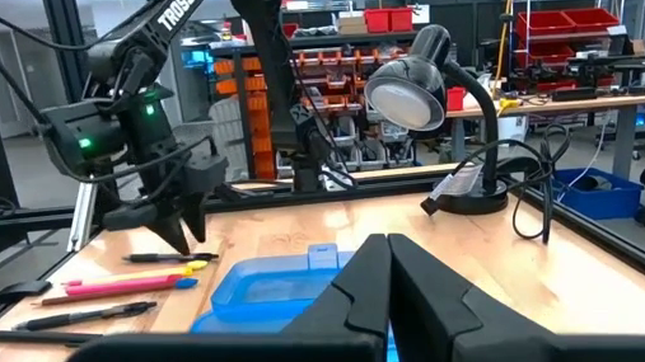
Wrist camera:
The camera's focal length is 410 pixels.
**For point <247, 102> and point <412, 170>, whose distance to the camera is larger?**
point <247, 102>

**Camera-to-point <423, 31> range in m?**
0.617

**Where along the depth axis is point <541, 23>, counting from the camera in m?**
3.270

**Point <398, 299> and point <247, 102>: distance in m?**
2.300

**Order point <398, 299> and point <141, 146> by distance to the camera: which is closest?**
point <398, 299>

